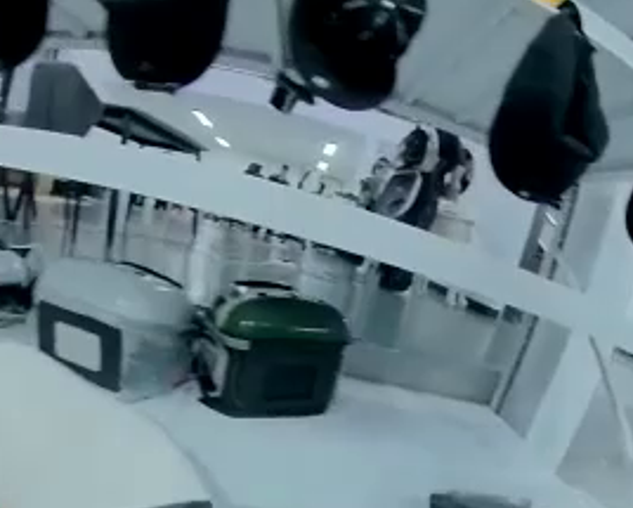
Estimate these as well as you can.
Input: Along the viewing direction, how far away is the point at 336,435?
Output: 68.2 cm or so.
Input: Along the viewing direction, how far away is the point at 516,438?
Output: 85.5 cm or so.
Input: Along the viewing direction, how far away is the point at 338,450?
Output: 63.2 cm or so.
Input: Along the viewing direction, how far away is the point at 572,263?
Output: 97.6 cm or so.
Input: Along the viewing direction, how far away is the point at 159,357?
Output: 66.1 cm or so.
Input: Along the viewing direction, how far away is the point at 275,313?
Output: 70.9 cm or so.
